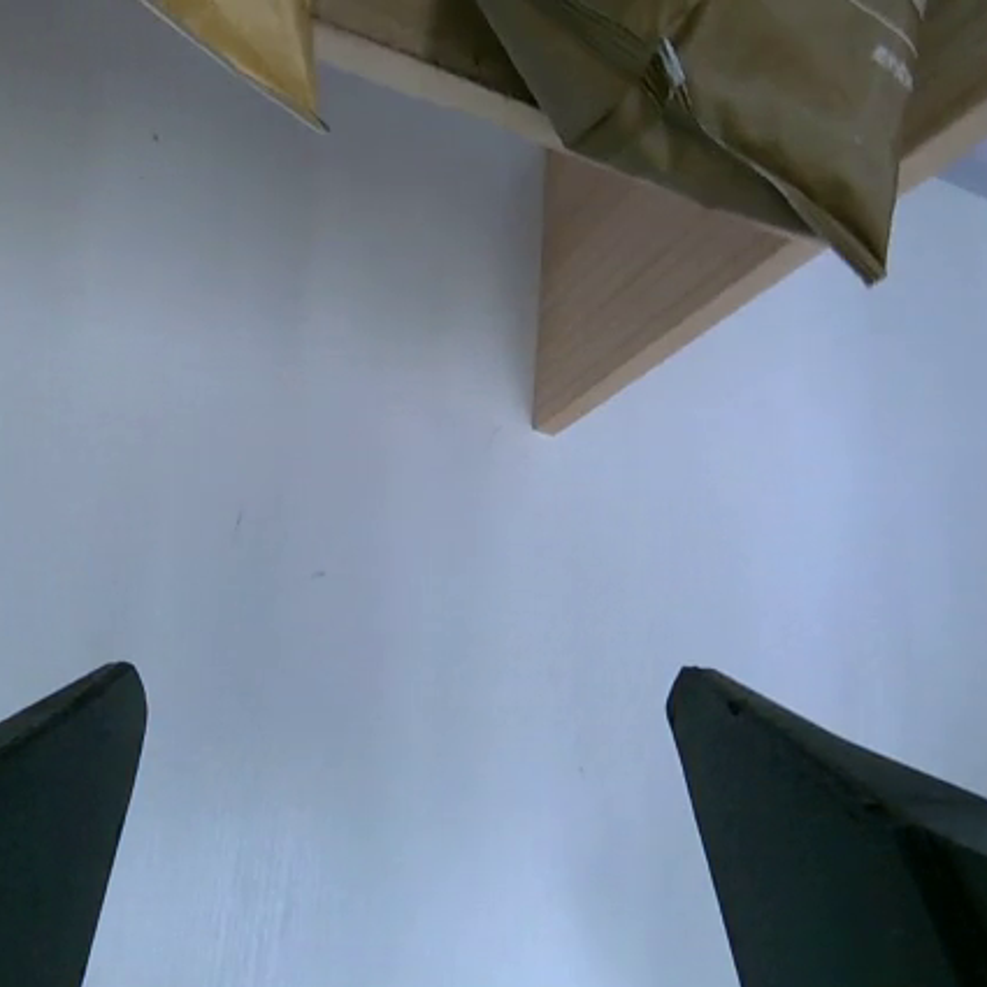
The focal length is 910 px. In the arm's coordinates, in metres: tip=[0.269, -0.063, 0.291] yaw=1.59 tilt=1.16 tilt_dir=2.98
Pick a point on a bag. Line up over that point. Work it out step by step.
Bag: at (755, 105)
Where the gripper would land: (183, 759)
Gap right in the picture ≈ 0.112 m
Gap up in the picture ≈ 0.175 m
Picture right, in the arm's axes = (cos(yaw), sin(yaw)) = (cos(1.59), sin(1.59)) = (-0.019, 1.000)
Picture up, in the arm's axes = (-sin(yaw), cos(yaw)) = (-1.000, -0.019)
Move = gap right × picture right + gap up × picture up = 0.112 × (-0.019, 1.000) + 0.175 × (-1.000, -0.019) = (-0.177, 0.109) m
New position = tip + move = (0.269, -0.063) + (-0.177, 0.109) = (0.092, 0.046) m
Length of the move = √((-0.177)² + 0.109²) = 0.208 m
Lined up before the move (within 0.02 m)? 0.208 ≥ 0.02, so no
